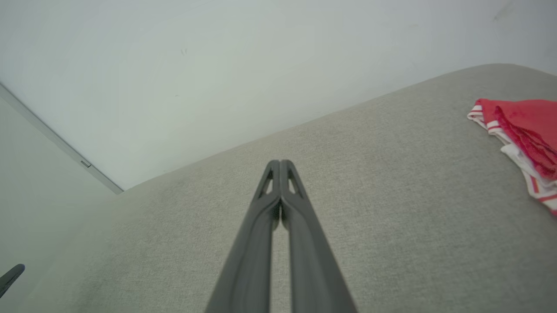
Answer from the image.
<question>I want to know how far the spot at pixel 365,252 is from the camera.</question>
<answer>Somewhere near 8.1 in.</answer>
<question>Depth estimate for the spot at pixel 437,54, please.</question>
<answer>Approximately 20.6 in.</answer>
<question>In three-dimensional space, how far apart are the spot at pixel 380,272 and the spot at pixel 294,118?</question>
<answer>Estimated: 20.4 in.</answer>
<question>How far away does the spot at pixel 188,29 sit from the point where this was shot?</question>
<answer>Looks like 21.5 in.</answer>
<question>Depth reading at the spot at pixel 47,56?</question>
<answer>That's 24.6 in.</answer>
